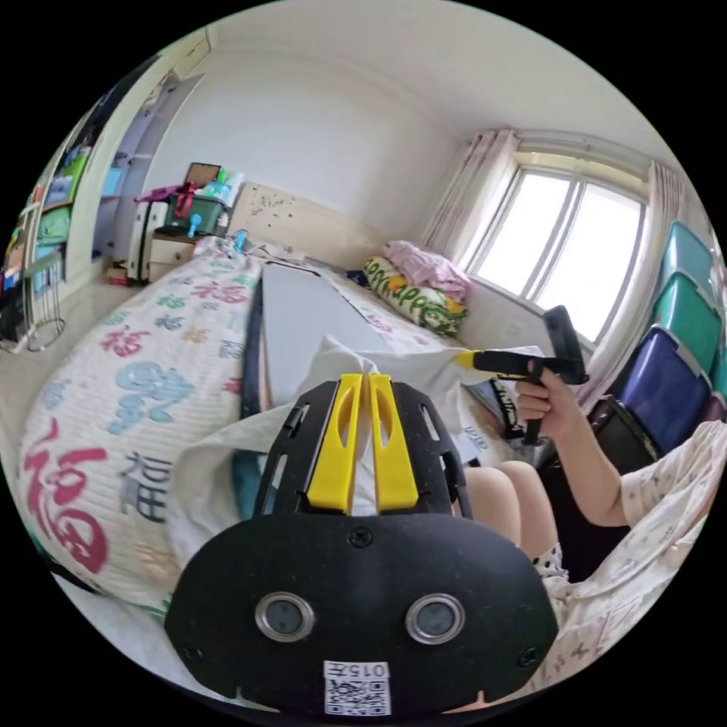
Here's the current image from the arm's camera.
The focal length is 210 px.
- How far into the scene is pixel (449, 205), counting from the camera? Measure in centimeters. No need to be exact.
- Pixel (449, 205) sits about 291 centimeters away.
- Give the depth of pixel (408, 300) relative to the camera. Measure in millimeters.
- 2460 millimeters or so.
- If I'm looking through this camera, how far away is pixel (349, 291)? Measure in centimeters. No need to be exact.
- It's 239 centimeters away.
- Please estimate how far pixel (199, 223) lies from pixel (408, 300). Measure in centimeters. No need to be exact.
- Just about 302 centimeters.
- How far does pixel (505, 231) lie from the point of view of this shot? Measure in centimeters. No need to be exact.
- I'd say 261 centimeters.
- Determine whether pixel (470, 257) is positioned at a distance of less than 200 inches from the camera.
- Yes.
